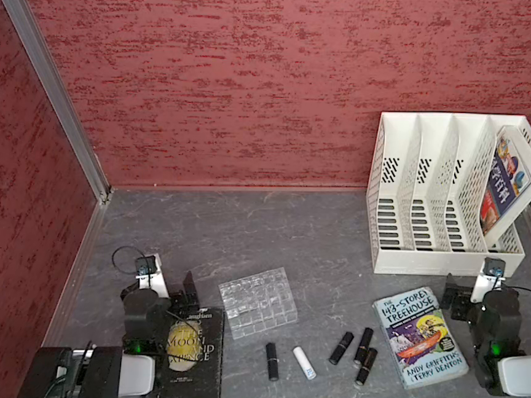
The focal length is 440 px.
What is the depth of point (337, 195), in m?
1.237
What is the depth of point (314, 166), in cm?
121.2
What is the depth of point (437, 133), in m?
1.055
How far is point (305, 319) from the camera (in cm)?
98.7
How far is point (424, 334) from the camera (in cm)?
93.4
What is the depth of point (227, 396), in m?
0.883
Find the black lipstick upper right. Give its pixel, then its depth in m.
(358, 359), 0.919 m
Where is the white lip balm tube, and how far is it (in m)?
(307, 368), 0.900 m
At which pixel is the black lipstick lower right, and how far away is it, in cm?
(361, 375), 89.1 cm
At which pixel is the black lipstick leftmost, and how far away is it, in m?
(272, 362), 0.910 m
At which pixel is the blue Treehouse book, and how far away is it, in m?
(425, 351), 0.912 m
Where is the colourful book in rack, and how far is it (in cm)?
(514, 177), 96.1 cm
